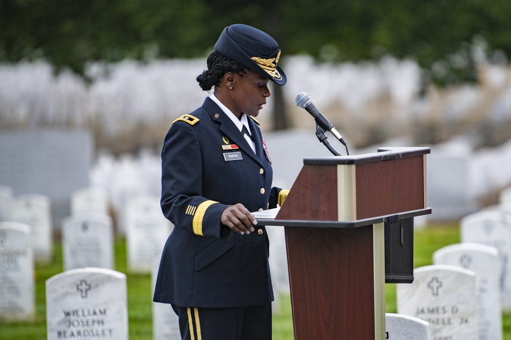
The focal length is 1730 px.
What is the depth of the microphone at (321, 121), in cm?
711.3
